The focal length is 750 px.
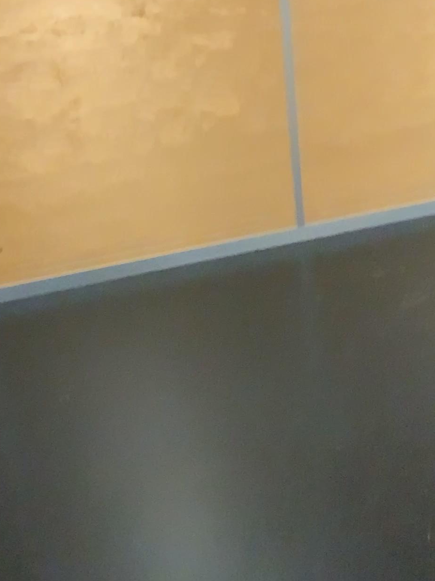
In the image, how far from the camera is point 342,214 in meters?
3.73

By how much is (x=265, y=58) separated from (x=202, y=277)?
1029 mm

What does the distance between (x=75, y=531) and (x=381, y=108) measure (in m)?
2.44

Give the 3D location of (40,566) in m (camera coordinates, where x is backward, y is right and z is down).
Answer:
(-1.93, -0.45, 0.70)

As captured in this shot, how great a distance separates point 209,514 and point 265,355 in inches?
31.6

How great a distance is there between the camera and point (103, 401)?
2.58m

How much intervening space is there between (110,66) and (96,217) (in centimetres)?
70

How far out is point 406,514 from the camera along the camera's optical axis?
197 cm

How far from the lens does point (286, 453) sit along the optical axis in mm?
2229

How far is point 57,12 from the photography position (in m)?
3.04

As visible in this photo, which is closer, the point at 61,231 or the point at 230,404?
the point at 230,404

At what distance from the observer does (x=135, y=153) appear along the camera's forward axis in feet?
11.1

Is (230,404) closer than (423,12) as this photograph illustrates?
Yes

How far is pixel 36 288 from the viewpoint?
11.3ft

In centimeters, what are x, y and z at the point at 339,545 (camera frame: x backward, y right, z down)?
(-189, 29, 62)

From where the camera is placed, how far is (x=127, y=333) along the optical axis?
2992 mm

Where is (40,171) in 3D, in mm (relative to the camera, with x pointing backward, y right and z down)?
(-3302, -797, -531)

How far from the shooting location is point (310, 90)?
136 inches

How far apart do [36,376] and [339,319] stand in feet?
3.80

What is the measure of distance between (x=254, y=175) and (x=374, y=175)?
614 mm
